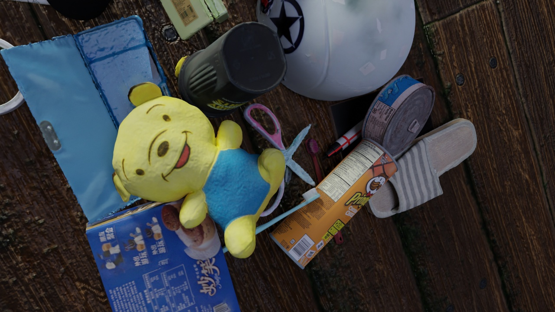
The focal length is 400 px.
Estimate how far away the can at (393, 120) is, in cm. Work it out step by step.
Edges: (430, 85), (390, 154)
True size across the view ≈ 13.0 cm
Size in the image = √((430 − 390)² + (154 − 85)²) = 80 px
Depth = focal length × true size ÷ size in the image = 400 × 13.0 ÷ 80 = 65.0 cm
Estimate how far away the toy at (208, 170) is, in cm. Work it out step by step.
Edges: (118, 128), (268, 203)
True size across the view ≈ 20.8 cm
Size in the image = √((268 − 118)² + (203 − 128)²) = 168 px
Depth = focal length × true size ÷ size in the image = 400 × 20.8 ÷ 168 = 49.5 cm
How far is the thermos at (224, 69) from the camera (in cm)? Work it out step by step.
Edges: (182, 98), (279, 42)
True size across the view ≈ 13.8 cm
Size in the image = √((279 − 182)² + (98 − 42)²) = 112 px
Depth = focal length × true size ÷ size in the image = 400 × 13.8 ÷ 112 = 49.3 cm
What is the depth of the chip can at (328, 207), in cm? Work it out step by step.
Edges: (385, 150), (284, 253)
True size across the view ≈ 22.5 cm
Size in the image = √((385 − 284)² + (253 − 150)²) = 144 px
Depth = focal length × true size ÷ size in the image = 400 × 22.5 ÷ 144 = 62.5 cm
